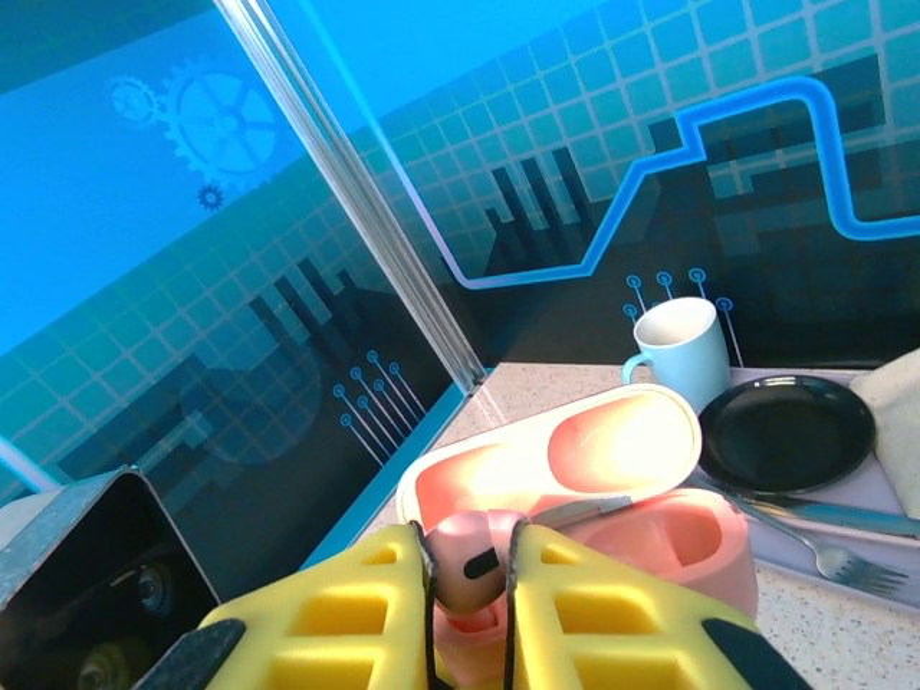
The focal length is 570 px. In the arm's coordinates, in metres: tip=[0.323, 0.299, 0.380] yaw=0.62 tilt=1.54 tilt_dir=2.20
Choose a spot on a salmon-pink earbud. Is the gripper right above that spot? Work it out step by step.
Salmon-pink earbud: pixel (470, 542)
Going straight down, the gripper lands at: (470, 559)
Offset right in the picture ~ 0.003 m
Offset up in the picture ~ -0.002 m
Picture right, in the arm's axes = (cos(yaw), sin(yaw)) = (cos(0.62), sin(0.62)) = (0.814, 0.581)
Picture up, in the arm's axes = (-sin(yaw), cos(yaw)) = (-0.581, 0.814)
Move = offset right * picture right + offset up * picture up = 0.003 * (0.814, 0.581) + (-0.002) * (-0.581, 0.814) = (0.004, 0.000) m
Goal = tip + move = (0.323, 0.299) + (0.004, 0.000) = (0.327, 0.299) m
Distance to move = sqrt(0.004**2 + 0.000**2) = 0.004 m
Lined up (within 0.02 m)? 0.004 < 0.02, so yes
